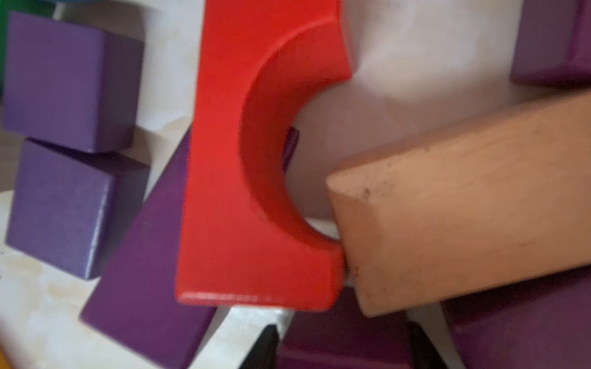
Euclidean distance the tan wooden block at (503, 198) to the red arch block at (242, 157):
4.9 centimeters
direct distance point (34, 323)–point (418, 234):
13.4 centimeters
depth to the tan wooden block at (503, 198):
5.8 centimeters
